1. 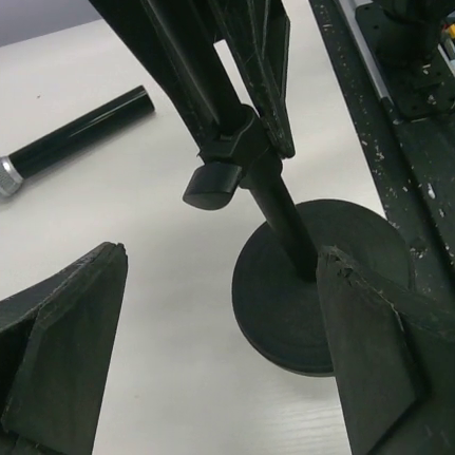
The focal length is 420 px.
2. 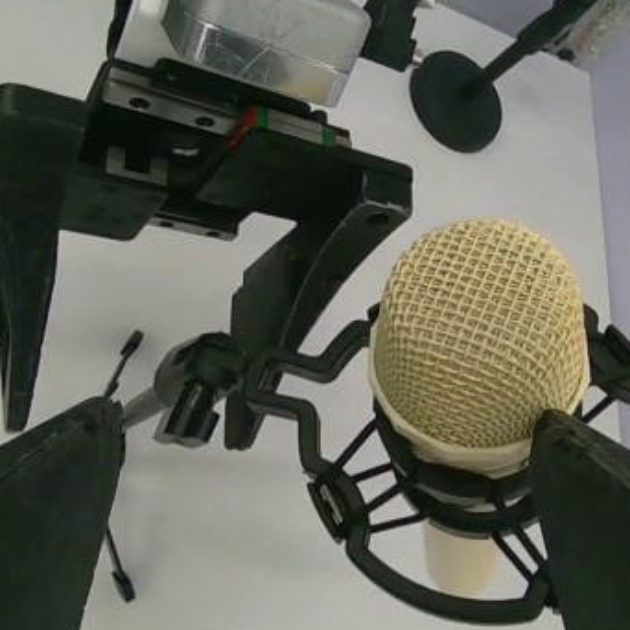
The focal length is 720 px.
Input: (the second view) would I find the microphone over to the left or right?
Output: right
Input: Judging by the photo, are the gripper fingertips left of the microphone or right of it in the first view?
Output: right
